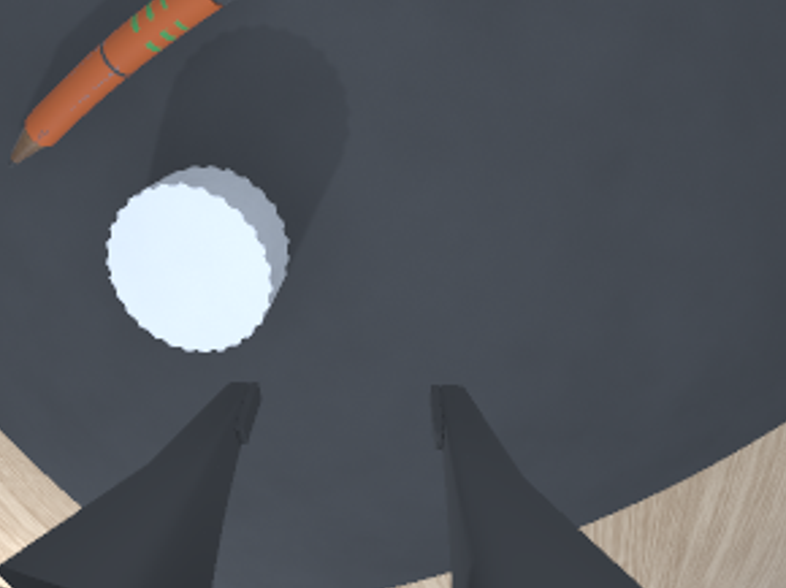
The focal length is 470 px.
1. Please report the left/right offset of the marker from the gripper.
2.1 inches to the left
2. left or right of the jaws: the cap
left
3. What's the vertical misalignment between the gripper heading and the cap, seen in the wrist cam?
0.7 inches up
4. Is the surface at (272, 20) on the left or right of the gripper as seen in the photo?
left
